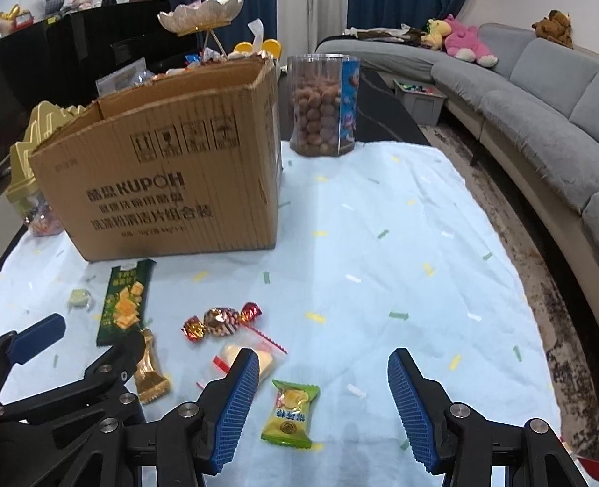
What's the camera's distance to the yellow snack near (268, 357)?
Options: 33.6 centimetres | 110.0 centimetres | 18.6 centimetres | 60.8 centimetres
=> 18.6 centimetres
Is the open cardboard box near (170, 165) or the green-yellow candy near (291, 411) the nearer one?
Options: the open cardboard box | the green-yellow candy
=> the green-yellow candy
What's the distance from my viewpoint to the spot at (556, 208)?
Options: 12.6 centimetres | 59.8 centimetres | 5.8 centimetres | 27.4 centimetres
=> 59.8 centimetres
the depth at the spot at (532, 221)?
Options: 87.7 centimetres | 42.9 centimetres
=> 87.7 centimetres
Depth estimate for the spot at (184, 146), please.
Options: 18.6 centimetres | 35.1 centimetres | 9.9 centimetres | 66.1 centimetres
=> 18.6 centimetres
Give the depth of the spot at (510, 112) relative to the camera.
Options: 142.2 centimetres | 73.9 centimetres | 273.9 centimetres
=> 73.9 centimetres
